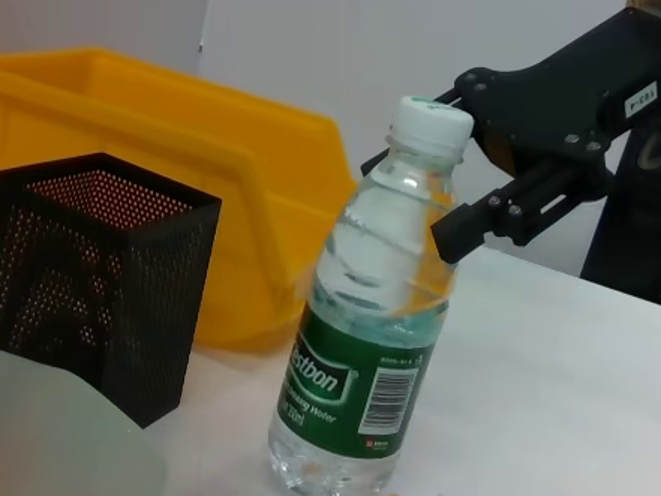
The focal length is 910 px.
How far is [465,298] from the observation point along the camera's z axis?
26.66 inches

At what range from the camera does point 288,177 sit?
592 mm

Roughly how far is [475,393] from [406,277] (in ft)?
0.690

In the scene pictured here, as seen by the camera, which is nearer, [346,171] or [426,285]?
[426,285]

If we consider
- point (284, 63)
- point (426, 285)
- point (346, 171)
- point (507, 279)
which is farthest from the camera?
point (284, 63)

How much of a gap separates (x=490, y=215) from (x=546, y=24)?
0.491 meters

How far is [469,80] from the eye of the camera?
1.286 ft

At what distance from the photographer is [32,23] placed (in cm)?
63.5

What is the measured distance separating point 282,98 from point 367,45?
9.8 cm

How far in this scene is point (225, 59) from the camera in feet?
2.860

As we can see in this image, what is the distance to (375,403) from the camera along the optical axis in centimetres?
37.1

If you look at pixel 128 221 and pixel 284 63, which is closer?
pixel 128 221

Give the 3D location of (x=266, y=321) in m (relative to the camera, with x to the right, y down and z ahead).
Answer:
(-0.034, 0.039, 0.490)

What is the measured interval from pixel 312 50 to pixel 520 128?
0.503m

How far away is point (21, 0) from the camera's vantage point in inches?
24.33

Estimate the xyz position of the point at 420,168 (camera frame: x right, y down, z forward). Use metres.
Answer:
(0.034, -0.030, 0.347)

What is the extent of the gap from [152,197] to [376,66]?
45.7cm

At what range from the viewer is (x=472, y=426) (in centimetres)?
50.2

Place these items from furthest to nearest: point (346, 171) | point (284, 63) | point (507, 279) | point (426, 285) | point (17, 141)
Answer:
point (284, 63) → point (507, 279) → point (346, 171) → point (17, 141) → point (426, 285)

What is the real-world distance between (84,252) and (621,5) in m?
0.574

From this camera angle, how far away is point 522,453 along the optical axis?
486mm

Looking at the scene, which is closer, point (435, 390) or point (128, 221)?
point (128, 221)

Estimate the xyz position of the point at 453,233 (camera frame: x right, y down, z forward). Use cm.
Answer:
(4.6, -0.6, 34.1)
